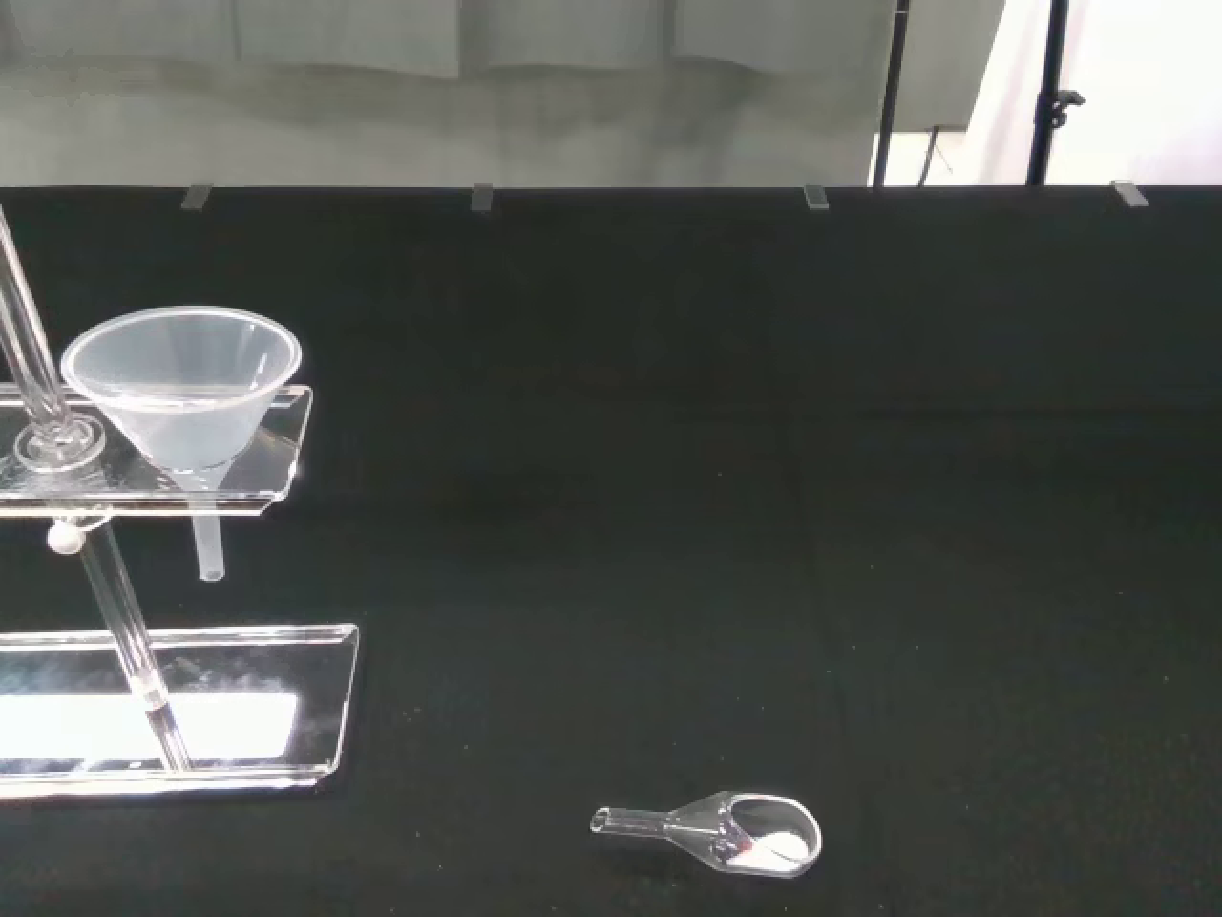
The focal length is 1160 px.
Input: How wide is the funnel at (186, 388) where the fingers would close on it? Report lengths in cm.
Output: roughly 7.5 centimeters
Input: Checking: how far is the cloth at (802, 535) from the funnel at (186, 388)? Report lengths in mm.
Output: roughly 376 millimeters
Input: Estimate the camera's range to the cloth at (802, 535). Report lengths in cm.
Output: roughly 71.3 centimeters
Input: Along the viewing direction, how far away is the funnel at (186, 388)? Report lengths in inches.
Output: roughly 19.3 inches
